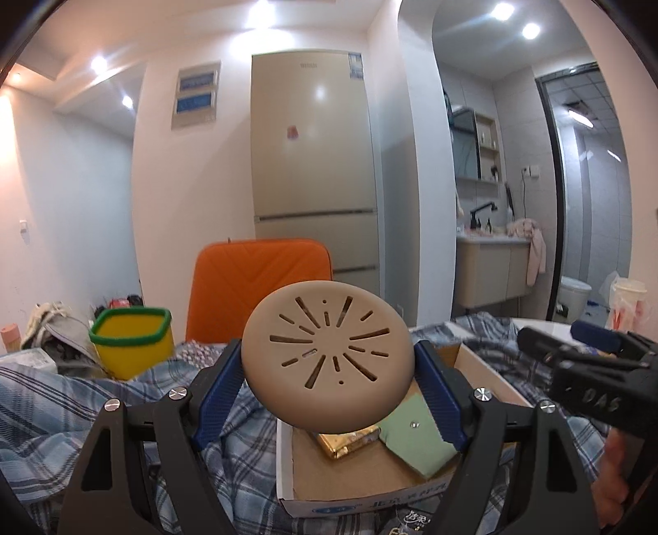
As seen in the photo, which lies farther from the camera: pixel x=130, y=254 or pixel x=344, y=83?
Pixel x=130, y=254, I'd say.
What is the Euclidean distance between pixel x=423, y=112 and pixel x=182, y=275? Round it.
Roughly 1.73 m in a straight line.
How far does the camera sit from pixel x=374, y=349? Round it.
Approximately 0.11 m.
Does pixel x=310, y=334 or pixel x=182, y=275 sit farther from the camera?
Pixel x=182, y=275, by depth.
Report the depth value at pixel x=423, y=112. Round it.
1.07 m.
